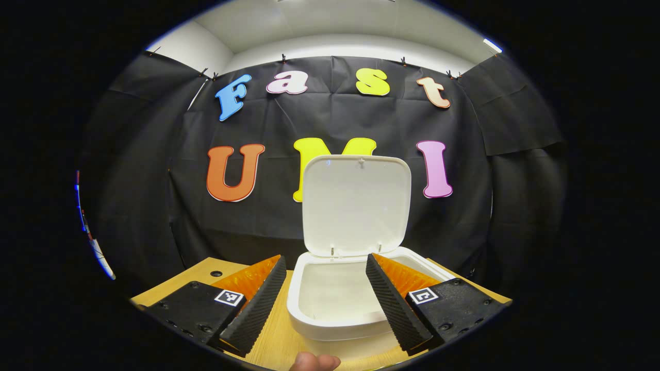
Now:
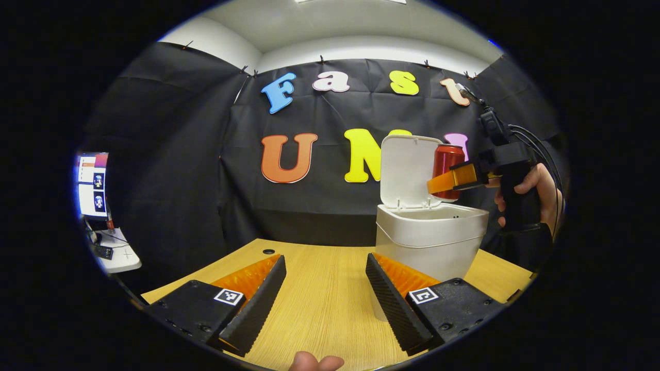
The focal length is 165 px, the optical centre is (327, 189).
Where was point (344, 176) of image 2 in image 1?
[293, 195]
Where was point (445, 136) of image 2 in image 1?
[418, 144]
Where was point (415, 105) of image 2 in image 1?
[384, 108]
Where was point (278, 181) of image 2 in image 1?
[223, 199]
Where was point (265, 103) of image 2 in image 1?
[216, 110]
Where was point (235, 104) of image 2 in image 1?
[189, 111]
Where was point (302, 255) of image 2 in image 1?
hidden
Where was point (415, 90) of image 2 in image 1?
[386, 91]
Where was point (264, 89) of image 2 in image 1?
[218, 94]
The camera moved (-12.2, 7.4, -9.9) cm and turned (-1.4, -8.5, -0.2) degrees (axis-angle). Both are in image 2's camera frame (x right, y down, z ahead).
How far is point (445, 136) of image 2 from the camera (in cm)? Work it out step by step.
Match in image 1: (418, 144)
Lens distortion: too large to triangulate
Depth ≈ 65.8 cm
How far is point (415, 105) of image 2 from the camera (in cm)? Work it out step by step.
Match in image 1: (384, 108)
Lens distortion: too large to triangulate
Depth ≈ 73.1 cm
